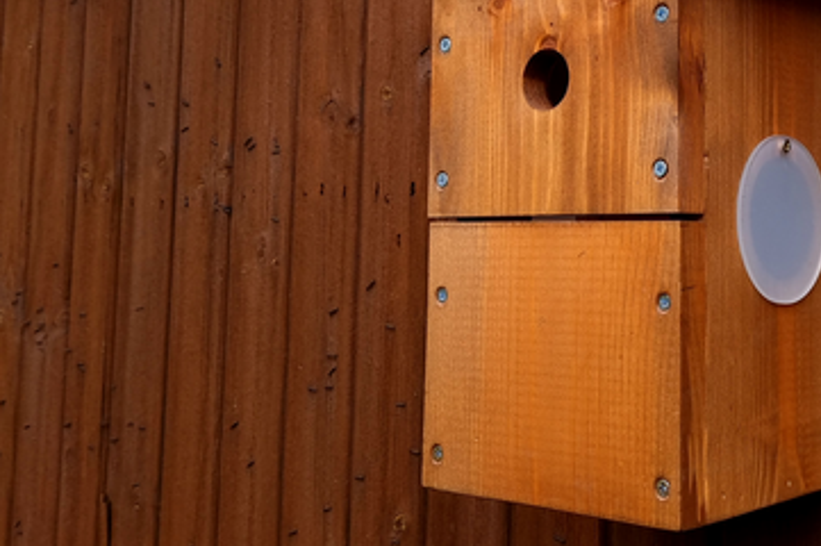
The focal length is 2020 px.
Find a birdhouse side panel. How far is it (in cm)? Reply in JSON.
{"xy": [749, 337], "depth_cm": 100.5}
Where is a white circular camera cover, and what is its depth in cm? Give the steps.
Position in the image: (783, 219)
Edge pixels: (778, 135), (785, 303)
Size in pixels = √((785 − 778)² + (303 − 135)²) = 168 px
Actual size ≈ 8.7 cm
Distance = focal length × actual size / size in pixels = 2020 × 8.7 / 168 = 104.6 cm
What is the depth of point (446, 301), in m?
1.053
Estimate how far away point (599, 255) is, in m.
0.991
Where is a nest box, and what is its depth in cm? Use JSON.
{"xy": [628, 112], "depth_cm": 98.6}
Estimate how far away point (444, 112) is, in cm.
106.7
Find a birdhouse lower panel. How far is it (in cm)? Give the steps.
Position in the image: (560, 365)
Edge pixels: (531, 224), (590, 513)
Size in pixels = √((590 − 531)² + (513 − 224)²) = 295 px
Actual size ≈ 14.6 cm
Distance = focal length × actual size / size in pixels = 2020 × 14.6 / 295 = 100.0 cm
